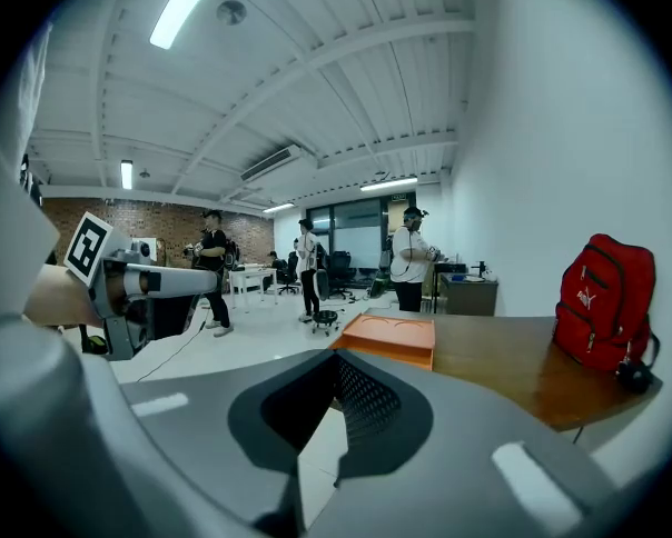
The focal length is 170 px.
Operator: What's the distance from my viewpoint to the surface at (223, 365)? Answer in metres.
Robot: 1.38 m
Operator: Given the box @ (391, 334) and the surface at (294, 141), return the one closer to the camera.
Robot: the box @ (391, 334)
